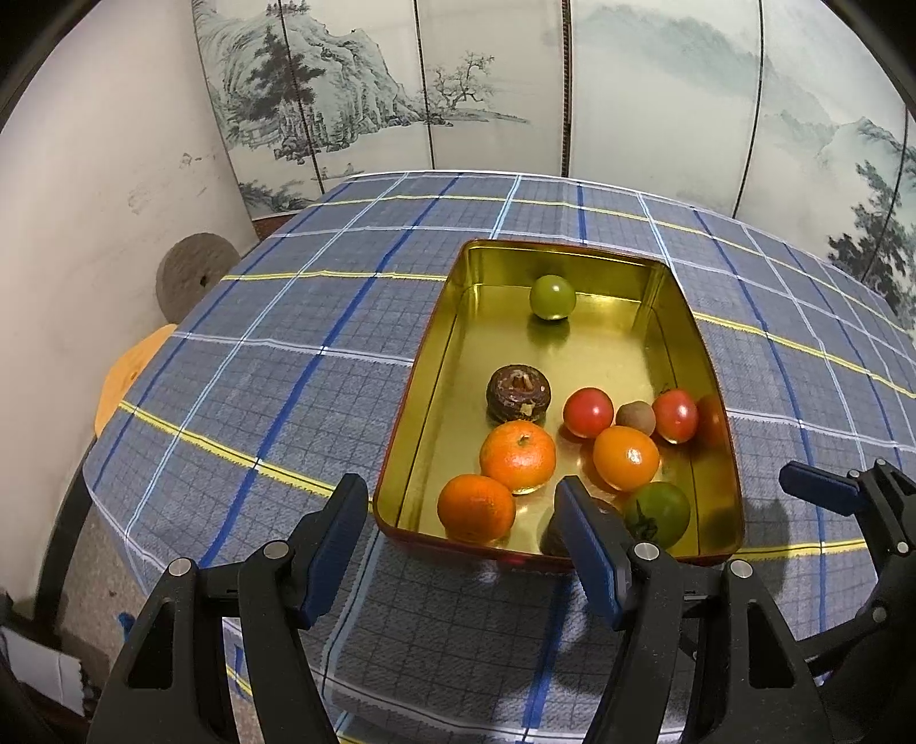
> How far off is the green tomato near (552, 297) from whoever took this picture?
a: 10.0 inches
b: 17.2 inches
a
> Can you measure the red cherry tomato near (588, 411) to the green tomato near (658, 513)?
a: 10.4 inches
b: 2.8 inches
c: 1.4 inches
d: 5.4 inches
b
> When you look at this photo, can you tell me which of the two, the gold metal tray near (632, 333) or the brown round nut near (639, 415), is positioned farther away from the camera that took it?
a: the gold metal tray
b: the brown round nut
a
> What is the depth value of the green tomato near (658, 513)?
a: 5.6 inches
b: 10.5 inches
a
